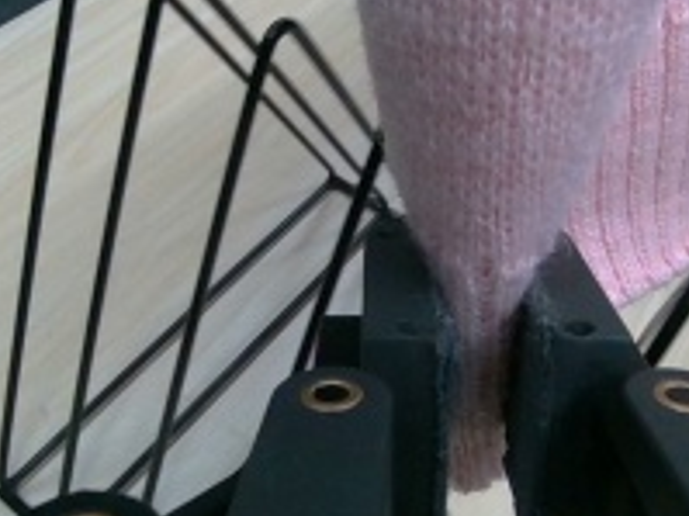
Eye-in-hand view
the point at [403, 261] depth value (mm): 93
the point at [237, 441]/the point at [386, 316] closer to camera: point at [386, 316]
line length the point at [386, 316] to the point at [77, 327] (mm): 269
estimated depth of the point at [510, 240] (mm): 79
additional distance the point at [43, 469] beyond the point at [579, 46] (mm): 224
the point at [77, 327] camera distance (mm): 323
